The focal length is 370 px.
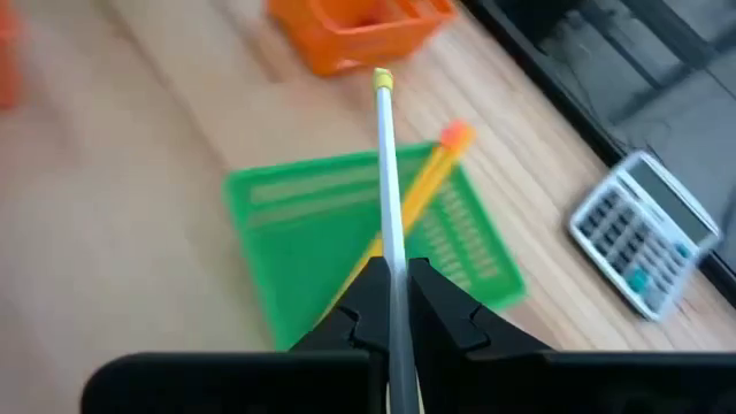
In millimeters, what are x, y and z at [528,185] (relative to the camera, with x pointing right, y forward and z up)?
(157, 363, 23)

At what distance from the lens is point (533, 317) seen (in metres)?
0.293

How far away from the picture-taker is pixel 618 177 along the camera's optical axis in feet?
1.268

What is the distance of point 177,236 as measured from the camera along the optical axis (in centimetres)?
21.4

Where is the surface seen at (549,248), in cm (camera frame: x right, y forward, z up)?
(16.4, 33.5, -3.6)

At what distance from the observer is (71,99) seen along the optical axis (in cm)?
22.4

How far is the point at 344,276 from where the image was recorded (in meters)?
0.241

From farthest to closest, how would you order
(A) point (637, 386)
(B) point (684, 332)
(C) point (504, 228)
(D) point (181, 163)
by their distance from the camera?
(B) point (684, 332), (C) point (504, 228), (D) point (181, 163), (A) point (637, 386)

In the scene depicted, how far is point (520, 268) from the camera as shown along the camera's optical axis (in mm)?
310

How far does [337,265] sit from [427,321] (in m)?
0.167

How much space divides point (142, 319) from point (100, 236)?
2.00 inches

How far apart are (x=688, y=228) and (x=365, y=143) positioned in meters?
0.349

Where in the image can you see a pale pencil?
(386, 183)

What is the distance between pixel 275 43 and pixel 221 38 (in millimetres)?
43

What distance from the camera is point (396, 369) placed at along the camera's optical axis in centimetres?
8.1

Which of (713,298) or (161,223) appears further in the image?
(713,298)

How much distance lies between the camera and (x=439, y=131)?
346 millimetres
